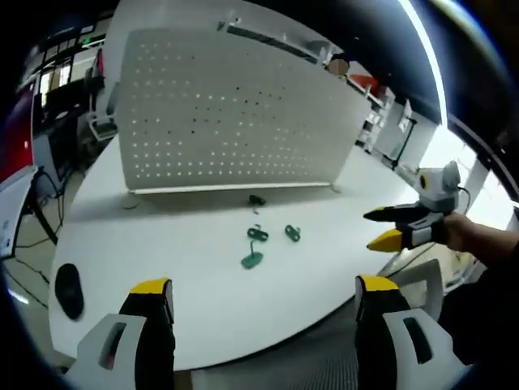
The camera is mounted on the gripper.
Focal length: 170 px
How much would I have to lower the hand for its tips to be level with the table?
16.3 cm.
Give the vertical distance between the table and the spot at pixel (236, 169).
5.8 cm.
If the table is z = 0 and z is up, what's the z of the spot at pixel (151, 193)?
0.0 cm.
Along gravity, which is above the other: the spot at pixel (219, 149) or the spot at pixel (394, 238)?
The spot at pixel (394, 238).
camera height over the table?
27.5 cm.
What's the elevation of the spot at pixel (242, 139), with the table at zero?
14.2 cm.
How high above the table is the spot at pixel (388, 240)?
17.2 cm.
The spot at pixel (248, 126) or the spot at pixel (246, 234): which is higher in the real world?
The spot at pixel (248, 126).
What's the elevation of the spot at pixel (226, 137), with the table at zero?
14.4 cm.
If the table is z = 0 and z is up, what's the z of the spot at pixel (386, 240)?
17.1 cm.
